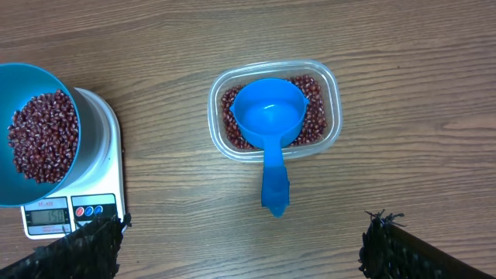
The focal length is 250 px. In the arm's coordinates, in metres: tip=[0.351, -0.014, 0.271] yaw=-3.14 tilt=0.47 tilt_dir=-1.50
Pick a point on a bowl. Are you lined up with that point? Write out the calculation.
Bowl: pixel (39, 77)
Spot straight below the gripper: (253, 169)
Gap right in the image ~ -0.276 m
Gap up in the image ~ 0.119 m
Image right, in the arm's axes = (cos(yaw), sin(yaw)) = (cos(-3.14), sin(-3.14)) = (-1.000, -0.002)
Image up, in the arm's axes = (-sin(yaw), cos(yaw)) = (0.002, -1.000)
Move = gap right * image right + gap up * image up = -0.276 * (-1.000, -0.002) + 0.119 * (0.002, -1.000) = (0.276, -0.118) m
New position = tip + move = (0.351, -0.014) + (0.276, -0.118) = (0.627, -0.132) m
Length of the move = sqrt(0.276**2 + (-0.118)**2) = 0.300 m
Lined up (within 0.02 m)? 0.300 >= 0.02, so no
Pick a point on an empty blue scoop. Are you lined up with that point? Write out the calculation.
Empty blue scoop: pixel (266, 116)
Spot straight below the gripper: (253, 169)
Gap right in the image ~ 0.018 m
Gap up in the image ~ 0.073 m
Image right, in the arm's axes = (cos(yaw), sin(yaw)) = (cos(-3.14), sin(-3.14)) = (-1.000, -0.002)
Image up, in the arm's axes = (-sin(yaw), cos(yaw)) = (0.002, -1.000)
Move = gap right * image right + gap up * image up = 0.018 * (-1.000, -0.002) + 0.073 * (0.002, -1.000) = (-0.018, -0.073) m
New position = tip + move = (0.351, -0.014) + (-0.018, -0.073) = (0.333, -0.087) m
Length of the move = sqrt((-0.018)**2 + (-0.073)**2) = 0.075 m
Lined up (within 0.02 m)? 0.075 >= 0.02, so no
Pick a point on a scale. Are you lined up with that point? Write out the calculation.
Scale: pixel (105, 155)
Spot straight below the gripper: (253, 169)
Gap right in the image ~ -0.210 m
Gap up in the image ~ 0.019 m
Image right, in the arm's axes = (cos(yaw), sin(yaw)) = (cos(-3.14), sin(-3.14)) = (-1.000, -0.002)
Image up, in the arm's axes = (-sin(yaw), cos(yaw)) = (0.002, -1.000)
Move = gap right * image right + gap up * image up = -0.210 * (-1.000, -0.002) + 0.019 * (0.002, -1.000) = (0.210, -0.019) m
New position = tip + move = (0.351, -0.014) + (0.210, -0.019) = (0.561, -0.033) m
Length of the move = sqrt(0.210**2 + (-0.019)**2) = 0.211 m
Lined up (within 0.02 m)? 0.211 >= 0.02, so no
